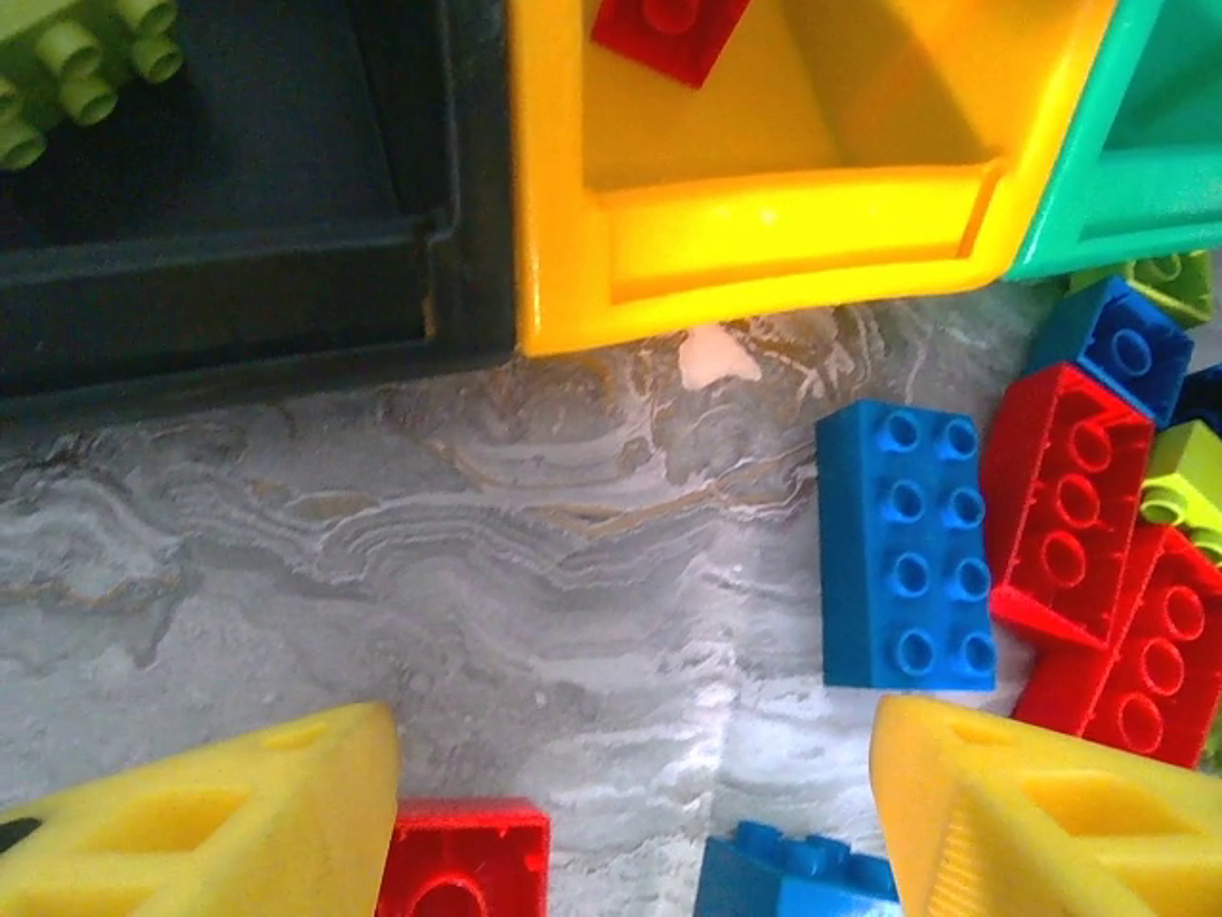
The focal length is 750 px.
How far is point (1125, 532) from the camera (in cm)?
17.9
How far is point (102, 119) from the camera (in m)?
0.151
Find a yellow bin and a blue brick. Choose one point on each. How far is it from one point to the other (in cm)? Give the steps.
Yellow bin: at (863, 151), depth ≈ 20.0 cm
Blue brick: at (902, 505), depth ≈ 16.6 cm
Offset in the image plane ≈ 9.3 cm
Depth offset = 20.0 - 16.6 = 3.4 cm
Straight-line distance = √(offset in the image plane² + depth offset²) = √(9.3² + 3.4²) = 9.9 cm
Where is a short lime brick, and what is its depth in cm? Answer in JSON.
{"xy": [1180, 491], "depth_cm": 18.2}
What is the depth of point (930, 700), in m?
0.086
